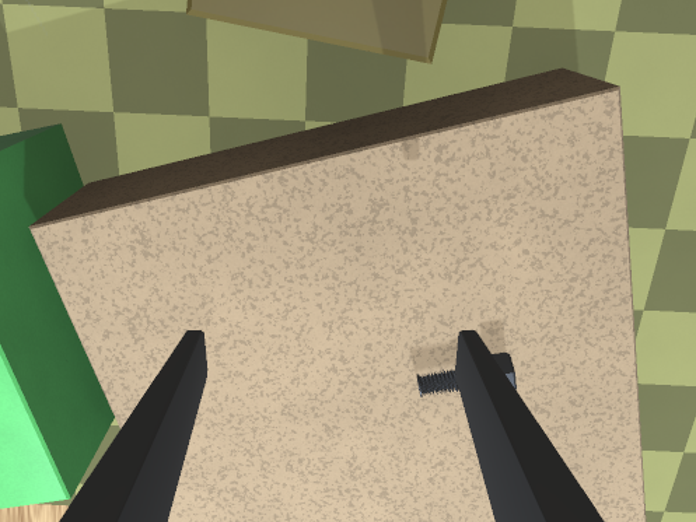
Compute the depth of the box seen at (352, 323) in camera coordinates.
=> approximately 8.1 in
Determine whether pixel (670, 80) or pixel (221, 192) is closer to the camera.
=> pixel (221, 192)
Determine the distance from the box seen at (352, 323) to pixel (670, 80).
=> approximately 5.6 in
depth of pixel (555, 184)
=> approximately 7.4 in
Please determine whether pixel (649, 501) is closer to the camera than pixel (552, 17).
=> no
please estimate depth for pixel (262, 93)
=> approximately 9.0 in
